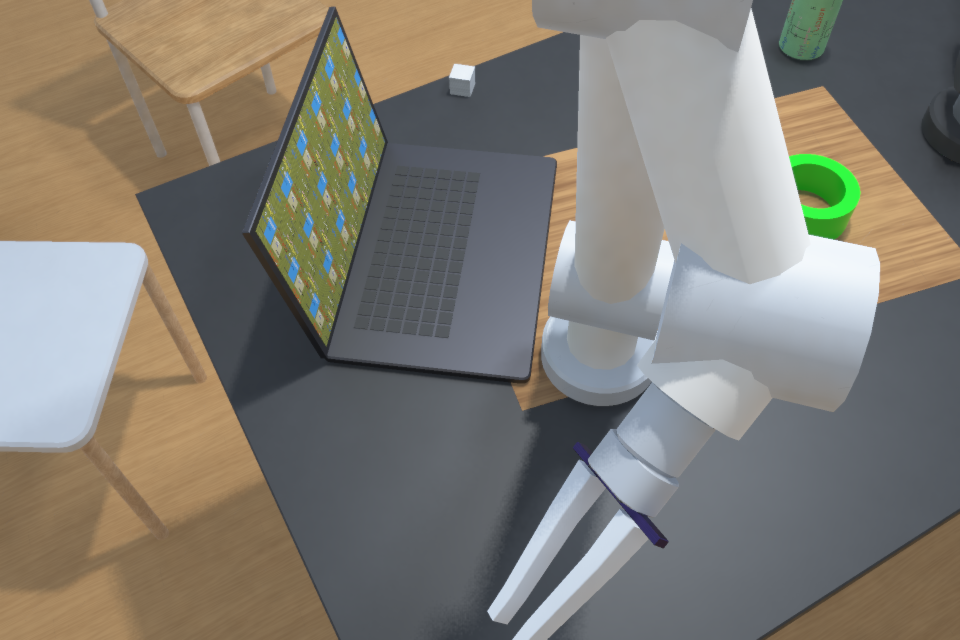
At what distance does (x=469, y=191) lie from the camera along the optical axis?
1.136 metres

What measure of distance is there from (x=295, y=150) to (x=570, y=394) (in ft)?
1.290

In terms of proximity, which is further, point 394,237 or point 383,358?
point 394,237

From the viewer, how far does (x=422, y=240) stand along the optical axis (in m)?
1.091

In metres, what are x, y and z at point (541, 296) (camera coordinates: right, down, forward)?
(0.074, -0.028, 1.054)

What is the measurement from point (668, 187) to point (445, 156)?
0.719 m

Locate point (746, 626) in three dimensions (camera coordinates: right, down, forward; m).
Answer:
(0.251, 0.289, 0.828)

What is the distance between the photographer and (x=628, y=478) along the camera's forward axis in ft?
1.748

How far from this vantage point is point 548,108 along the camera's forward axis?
48.99 inches

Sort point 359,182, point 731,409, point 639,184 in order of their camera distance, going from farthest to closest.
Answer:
point 359,182
point 639,184
point 731,409

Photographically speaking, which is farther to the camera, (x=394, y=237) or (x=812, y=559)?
(x=394, y=237)

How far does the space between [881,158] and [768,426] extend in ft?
1.513

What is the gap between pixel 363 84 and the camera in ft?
3.636

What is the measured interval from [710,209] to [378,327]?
0.594 meters

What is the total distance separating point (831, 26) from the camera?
4.109ft

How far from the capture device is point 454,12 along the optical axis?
2836 mm

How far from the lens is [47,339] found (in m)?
1.566
